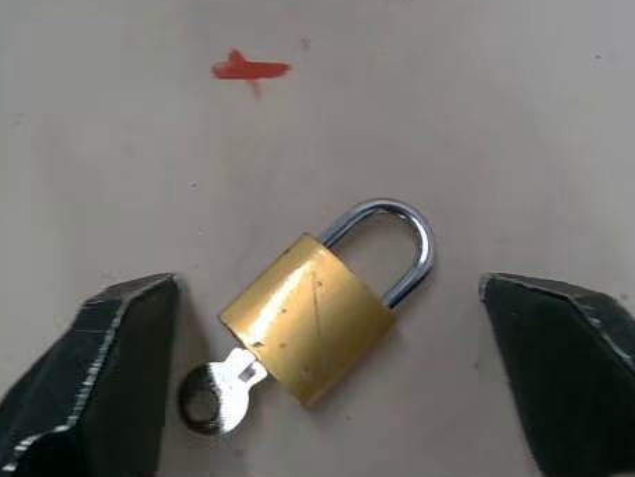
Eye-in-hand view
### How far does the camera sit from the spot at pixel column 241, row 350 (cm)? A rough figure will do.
10

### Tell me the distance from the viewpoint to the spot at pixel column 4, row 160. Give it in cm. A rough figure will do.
11

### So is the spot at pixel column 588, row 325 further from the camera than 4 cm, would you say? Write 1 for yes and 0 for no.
1

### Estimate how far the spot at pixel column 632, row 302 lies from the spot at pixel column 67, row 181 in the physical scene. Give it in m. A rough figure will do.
0.11

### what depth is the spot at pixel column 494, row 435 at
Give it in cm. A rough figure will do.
10

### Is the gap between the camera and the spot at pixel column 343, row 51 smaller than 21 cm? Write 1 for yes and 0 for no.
1

